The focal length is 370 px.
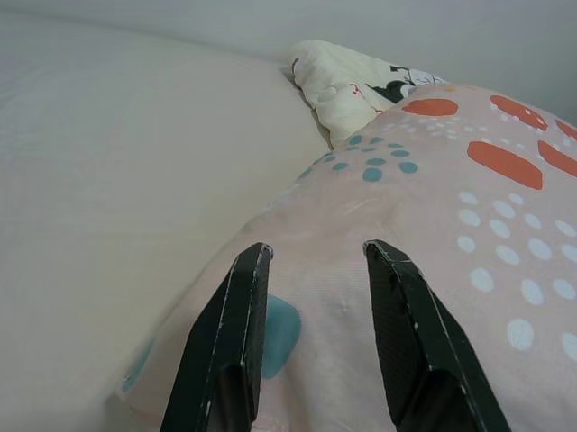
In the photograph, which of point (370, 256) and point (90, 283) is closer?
point (370, 256)

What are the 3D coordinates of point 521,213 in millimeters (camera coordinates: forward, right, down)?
(256, 160, -2)

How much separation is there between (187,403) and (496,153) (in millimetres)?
332

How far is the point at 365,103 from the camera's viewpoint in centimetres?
64.9

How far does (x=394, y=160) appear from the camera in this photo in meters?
0.276

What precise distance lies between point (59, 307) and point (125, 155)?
21.4 cm

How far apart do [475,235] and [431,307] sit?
0.171 metres

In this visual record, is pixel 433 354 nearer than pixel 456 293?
Yes

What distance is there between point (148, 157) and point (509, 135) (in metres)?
0.395

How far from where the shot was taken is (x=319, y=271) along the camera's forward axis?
7.63 inches

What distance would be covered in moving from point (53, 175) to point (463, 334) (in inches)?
16.82

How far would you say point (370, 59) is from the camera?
820 millimetres

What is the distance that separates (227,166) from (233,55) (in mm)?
477

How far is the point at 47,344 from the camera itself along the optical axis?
256mm

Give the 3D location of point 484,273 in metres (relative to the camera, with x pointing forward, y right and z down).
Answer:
(0.210, 0.110, 0.033)

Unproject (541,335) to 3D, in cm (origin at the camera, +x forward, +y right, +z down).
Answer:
(19.4, 13.2, 6.4)

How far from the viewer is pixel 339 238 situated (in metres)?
0.225

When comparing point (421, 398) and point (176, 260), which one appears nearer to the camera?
point (421, 398)

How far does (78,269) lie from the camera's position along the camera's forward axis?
0.301 m

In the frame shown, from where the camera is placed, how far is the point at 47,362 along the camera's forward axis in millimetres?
248

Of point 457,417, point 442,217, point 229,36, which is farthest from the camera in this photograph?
point 229,36

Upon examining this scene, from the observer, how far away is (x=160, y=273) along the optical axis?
0.308m

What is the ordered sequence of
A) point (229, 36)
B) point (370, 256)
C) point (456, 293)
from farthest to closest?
point (229, 36)
point (456, 293)
point (370, 256)
